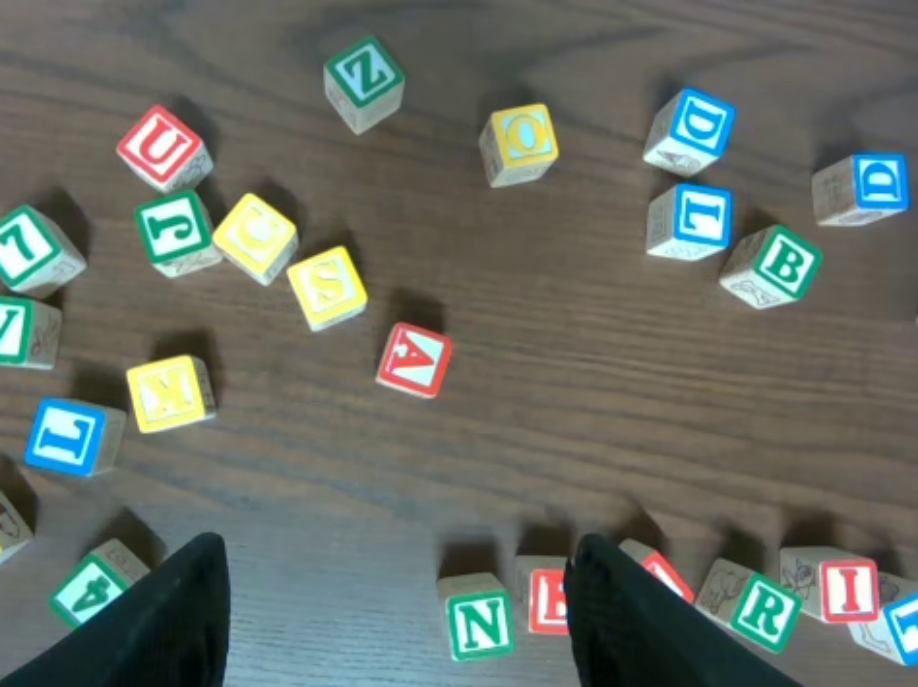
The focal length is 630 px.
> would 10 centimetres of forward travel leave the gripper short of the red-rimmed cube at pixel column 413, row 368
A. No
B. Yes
B
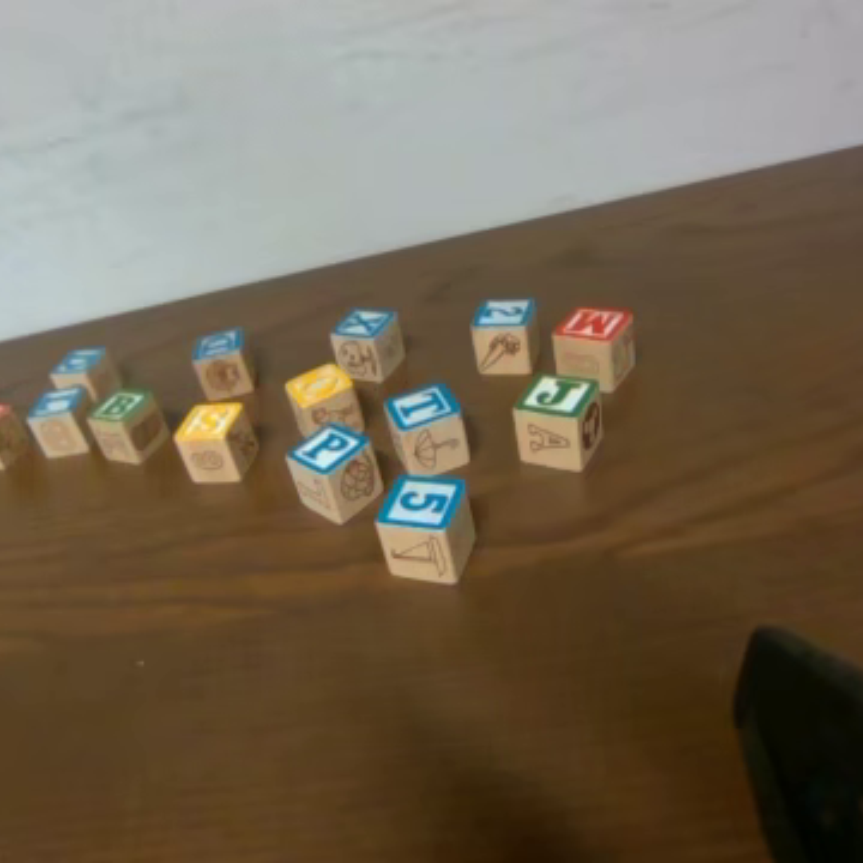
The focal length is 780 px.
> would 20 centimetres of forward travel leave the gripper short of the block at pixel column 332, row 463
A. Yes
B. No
A
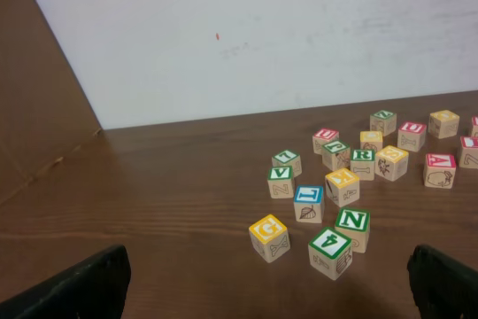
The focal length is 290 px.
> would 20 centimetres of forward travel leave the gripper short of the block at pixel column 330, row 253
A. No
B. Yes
A
